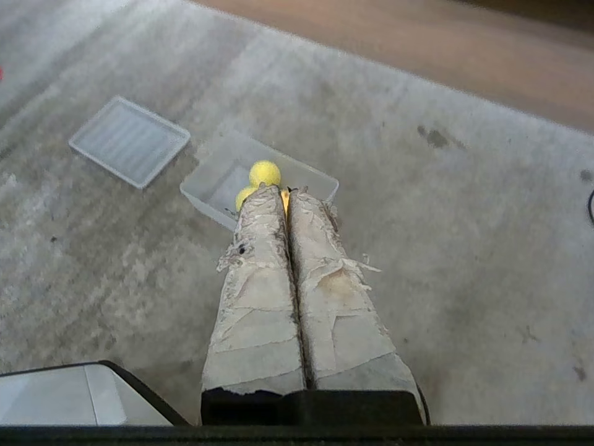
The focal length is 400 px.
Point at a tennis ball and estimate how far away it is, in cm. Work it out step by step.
Location: (263, 174)
Opposite edges: (249, 174), (280, 172)
Apparent span = sqrt((280 - 249)^2 + (174 - 172)^2) = 31 px
Physical span ≈ 6.2 cm
Depth = focal length * physical span / apparent span = 400 * 6.2 / 31 = 80.0 cm
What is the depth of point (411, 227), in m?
0.775
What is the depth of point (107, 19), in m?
1.264
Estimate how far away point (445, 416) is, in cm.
62.0
